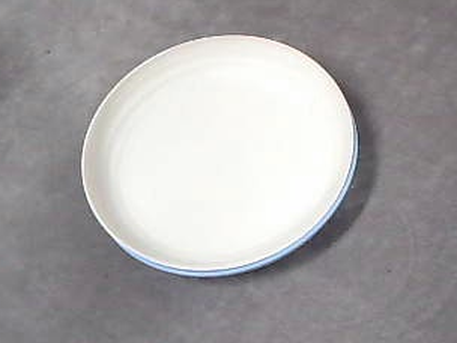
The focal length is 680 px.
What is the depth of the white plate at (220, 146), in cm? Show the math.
Actual span ≈ 20.0 cm
Edges: (96, 217), (342, 94)
Span in pixels = √((342 - 96)² + (217 - 94)²) = 275 px
Distance from the camera = focal length × actual span / span in pixels = 680 × 20.0 / 275 = 49.5 cm
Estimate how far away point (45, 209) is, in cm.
54.3
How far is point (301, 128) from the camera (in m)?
0.503
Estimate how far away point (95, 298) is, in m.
0.494
